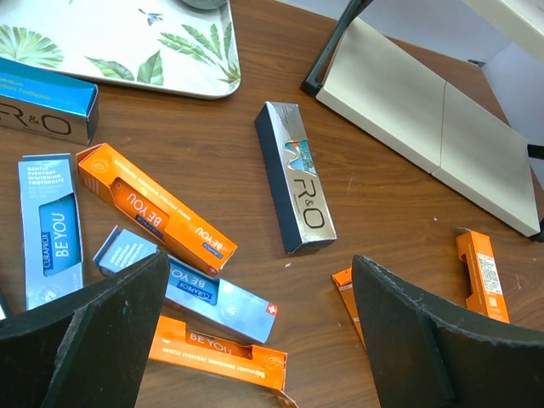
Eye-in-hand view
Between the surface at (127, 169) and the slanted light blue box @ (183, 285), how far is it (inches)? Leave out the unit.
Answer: 4.7
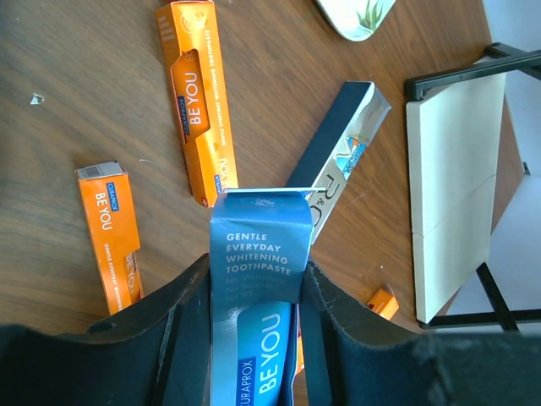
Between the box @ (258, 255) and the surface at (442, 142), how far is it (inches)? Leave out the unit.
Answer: 18.6
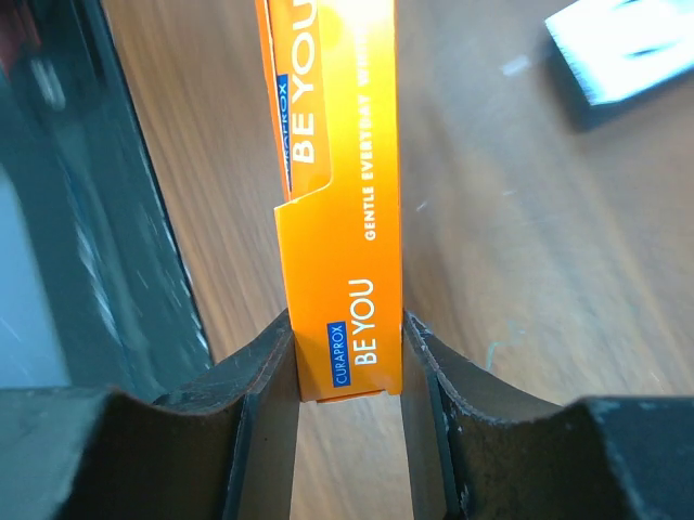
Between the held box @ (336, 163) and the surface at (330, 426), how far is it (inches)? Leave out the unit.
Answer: 7.5
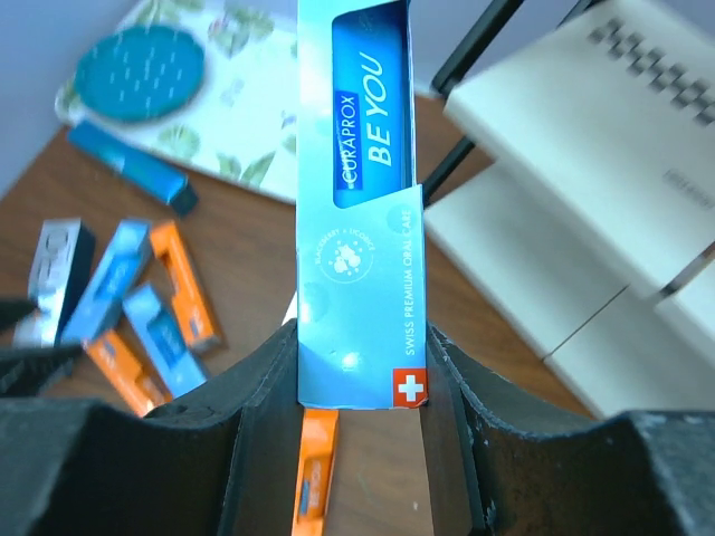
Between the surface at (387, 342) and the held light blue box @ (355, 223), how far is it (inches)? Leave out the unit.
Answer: 1.4
